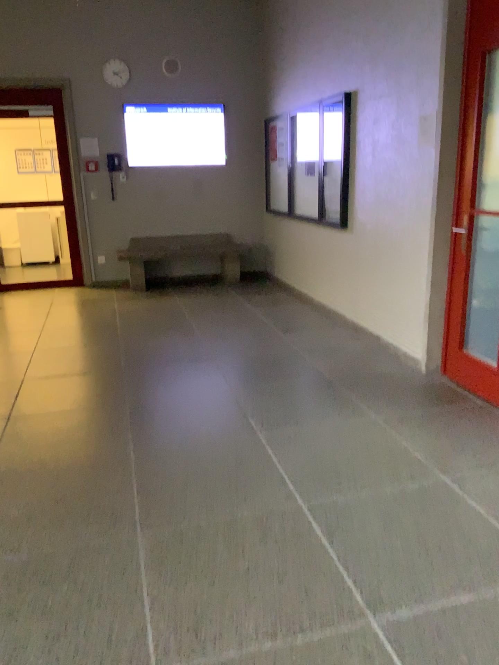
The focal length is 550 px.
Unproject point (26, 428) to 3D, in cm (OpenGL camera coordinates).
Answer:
(-127, -59, -314)

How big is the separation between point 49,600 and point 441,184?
306 cm

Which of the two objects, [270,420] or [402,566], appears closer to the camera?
[402,566]

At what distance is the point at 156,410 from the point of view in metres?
3.33

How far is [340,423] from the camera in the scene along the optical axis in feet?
10.2

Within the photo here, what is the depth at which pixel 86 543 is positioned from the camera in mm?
2154

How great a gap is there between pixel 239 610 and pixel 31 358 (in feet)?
10.1

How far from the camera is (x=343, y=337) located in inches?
183

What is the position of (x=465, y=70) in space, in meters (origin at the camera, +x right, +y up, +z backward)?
(1.24, 1.46, -3.16)

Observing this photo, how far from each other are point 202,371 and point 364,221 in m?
1.86

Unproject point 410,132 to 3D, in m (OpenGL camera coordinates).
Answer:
(1.10, 1.31, -3.74)

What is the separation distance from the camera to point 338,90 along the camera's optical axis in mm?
4828

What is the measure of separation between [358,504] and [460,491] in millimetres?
457

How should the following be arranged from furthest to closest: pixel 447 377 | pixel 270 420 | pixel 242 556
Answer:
pixel 447 377
pixel 270 420
pixel 242 556

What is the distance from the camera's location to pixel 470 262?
342 cm

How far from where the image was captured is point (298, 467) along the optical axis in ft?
8.68

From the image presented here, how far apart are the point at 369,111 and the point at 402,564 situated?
11.3 ft

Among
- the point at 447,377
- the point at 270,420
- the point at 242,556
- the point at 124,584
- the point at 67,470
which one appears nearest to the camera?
the point at 124,584

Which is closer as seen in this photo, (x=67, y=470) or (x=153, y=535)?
(x=153, y=535)

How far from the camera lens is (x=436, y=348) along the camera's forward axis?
12.0 feet

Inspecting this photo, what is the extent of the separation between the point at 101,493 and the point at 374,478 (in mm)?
1244

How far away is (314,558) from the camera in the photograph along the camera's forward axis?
2.03 m
